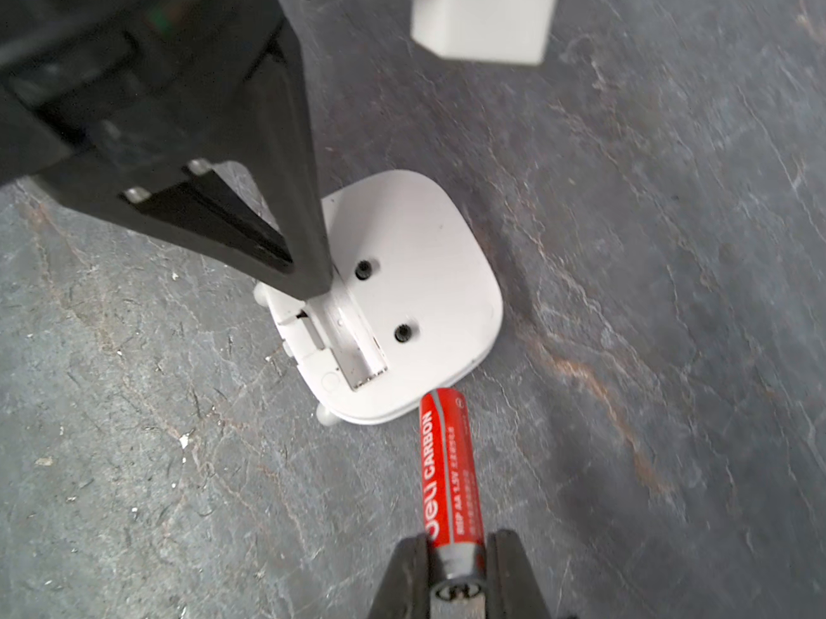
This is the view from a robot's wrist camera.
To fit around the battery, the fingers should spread thirteen millimetres.
